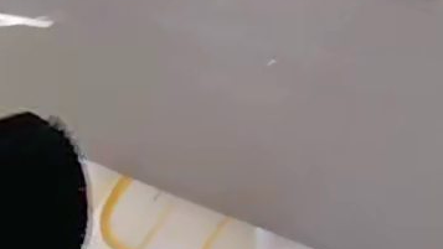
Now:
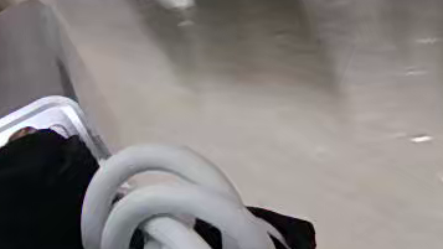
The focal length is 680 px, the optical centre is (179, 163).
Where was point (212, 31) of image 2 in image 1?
out of view
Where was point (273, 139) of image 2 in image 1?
out of view
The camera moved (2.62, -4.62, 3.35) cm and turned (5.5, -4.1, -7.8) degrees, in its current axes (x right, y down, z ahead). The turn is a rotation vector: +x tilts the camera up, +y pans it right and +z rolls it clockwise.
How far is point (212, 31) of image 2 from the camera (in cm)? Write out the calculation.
In image 1: out of view, so can't triangulate
Depth ≈ 16.7 cm
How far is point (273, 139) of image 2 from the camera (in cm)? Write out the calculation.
In image 1: out of view, so can't triangulate
Depth ≈ 19.1 cm
